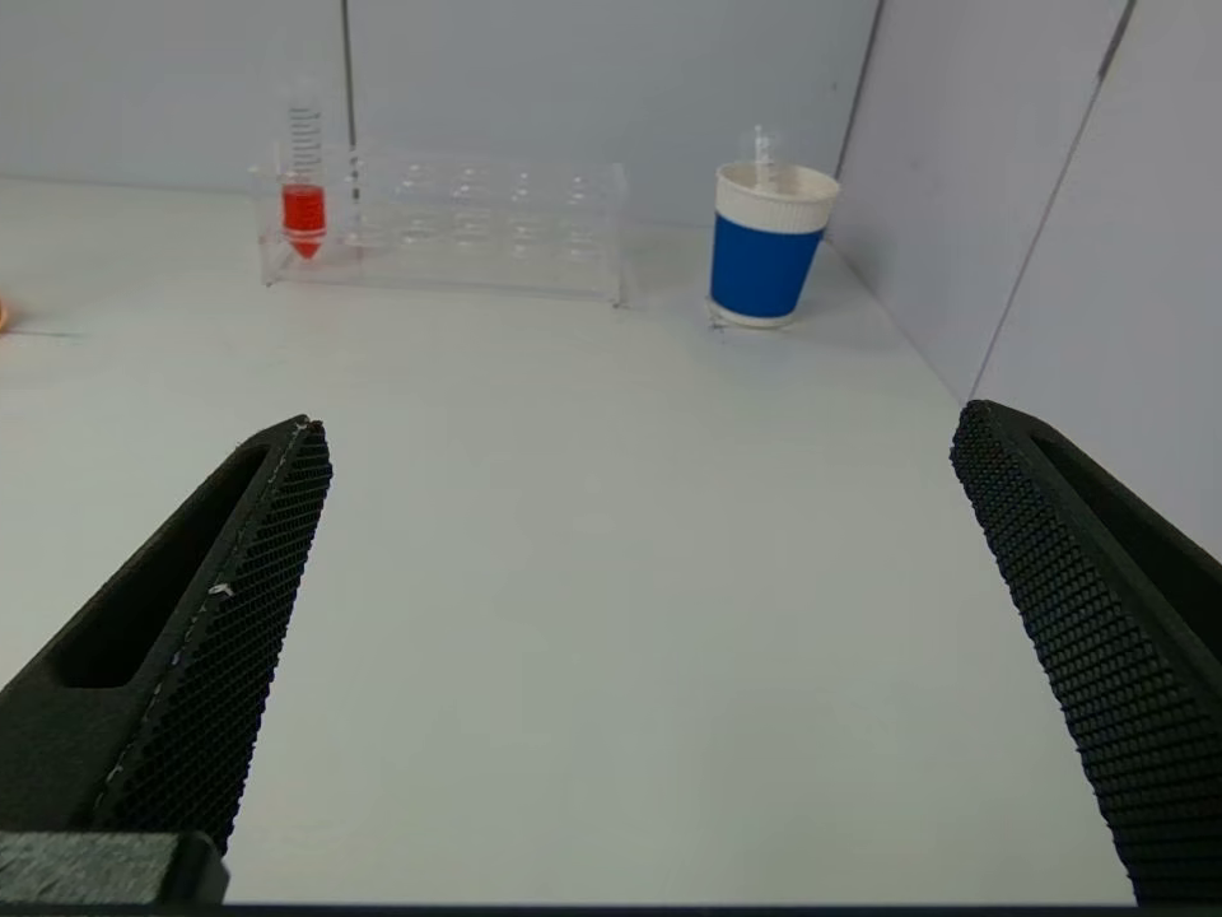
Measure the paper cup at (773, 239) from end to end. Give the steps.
Actual span: about 10.5 cm
Opposite edges: (767, 326), (779, 164)
Apparent span = sqrt((779 - 767)^2 + (326 - 164)^2) = 162 px
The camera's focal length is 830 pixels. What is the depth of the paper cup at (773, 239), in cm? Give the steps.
Distance = focal length * actual span / apparent span = 830 * 10.5 / 162 = 53.8 cm
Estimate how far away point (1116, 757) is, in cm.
8.8
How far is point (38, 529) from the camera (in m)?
0.334
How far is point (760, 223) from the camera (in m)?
0.500
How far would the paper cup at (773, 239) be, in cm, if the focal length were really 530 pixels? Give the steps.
Distance = focal length * actual span / apparent span = 530 * 10.5 / 162 = 34.4 cm
